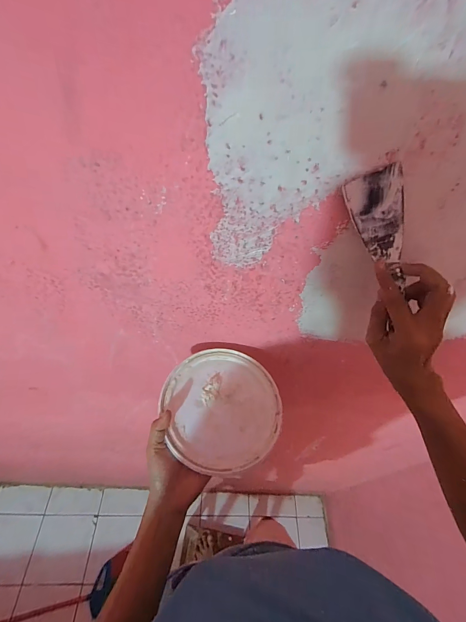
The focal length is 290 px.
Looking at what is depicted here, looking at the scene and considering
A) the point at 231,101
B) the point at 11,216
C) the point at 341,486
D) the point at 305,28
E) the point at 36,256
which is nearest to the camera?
the point at 305,28

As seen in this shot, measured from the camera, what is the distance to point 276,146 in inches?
9.82

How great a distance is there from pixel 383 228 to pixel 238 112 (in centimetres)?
17.2

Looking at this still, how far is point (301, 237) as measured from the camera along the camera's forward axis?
0.322 meters

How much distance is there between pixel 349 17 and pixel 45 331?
53.2cm

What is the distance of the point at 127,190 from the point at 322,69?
0.189 m

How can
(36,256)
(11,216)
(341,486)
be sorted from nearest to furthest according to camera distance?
(11,216) → (36,256) → (341,486)

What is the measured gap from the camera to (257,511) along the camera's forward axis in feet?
6.221

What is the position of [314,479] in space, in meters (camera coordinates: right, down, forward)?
(0.498, 1.026, 1.786)

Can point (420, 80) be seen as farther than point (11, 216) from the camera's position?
No

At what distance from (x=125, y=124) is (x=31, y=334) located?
0.396 m

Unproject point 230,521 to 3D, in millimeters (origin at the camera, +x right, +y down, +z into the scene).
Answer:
(-14, 1347, 1876)

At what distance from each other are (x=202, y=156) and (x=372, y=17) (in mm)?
145

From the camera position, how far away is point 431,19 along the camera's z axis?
186 mm

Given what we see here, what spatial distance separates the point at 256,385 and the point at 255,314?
0.379 ft

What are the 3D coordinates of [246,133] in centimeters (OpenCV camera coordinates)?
(1.2, -14.7, 24.3)

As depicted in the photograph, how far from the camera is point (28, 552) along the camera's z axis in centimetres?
169.2

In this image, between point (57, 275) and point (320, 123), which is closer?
point (320, 123)

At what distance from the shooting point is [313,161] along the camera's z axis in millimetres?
258

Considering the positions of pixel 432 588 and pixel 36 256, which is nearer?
pixel 36 256

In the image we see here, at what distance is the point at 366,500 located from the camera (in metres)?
1.576

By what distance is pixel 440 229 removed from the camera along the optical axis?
1.015 ft

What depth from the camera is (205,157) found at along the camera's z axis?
0.848ft
